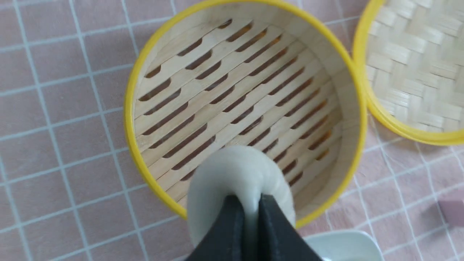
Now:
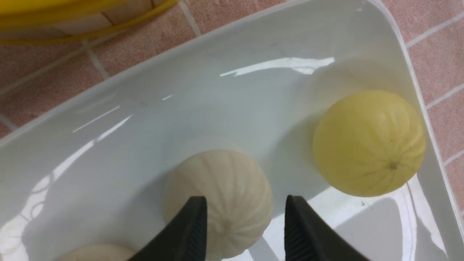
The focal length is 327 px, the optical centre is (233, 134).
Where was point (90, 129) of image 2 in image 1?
out of view
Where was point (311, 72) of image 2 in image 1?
out of view
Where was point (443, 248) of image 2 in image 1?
out of view
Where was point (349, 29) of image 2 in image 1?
[359, 248]
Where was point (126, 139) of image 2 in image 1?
out of view
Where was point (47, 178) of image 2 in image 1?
out of view
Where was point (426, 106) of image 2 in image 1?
out of view
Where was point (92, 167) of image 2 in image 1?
out of view
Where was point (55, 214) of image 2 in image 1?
out of view
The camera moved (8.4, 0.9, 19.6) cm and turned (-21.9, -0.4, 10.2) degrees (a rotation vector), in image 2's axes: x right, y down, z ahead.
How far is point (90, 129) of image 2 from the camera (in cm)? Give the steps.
In image 1: out of view, so can't triangulate
Estimated depth: about 15.0 cm
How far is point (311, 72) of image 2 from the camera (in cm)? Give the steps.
In image 1: out of view, so can't triangulate
Estimated depth: about 16.8 cm
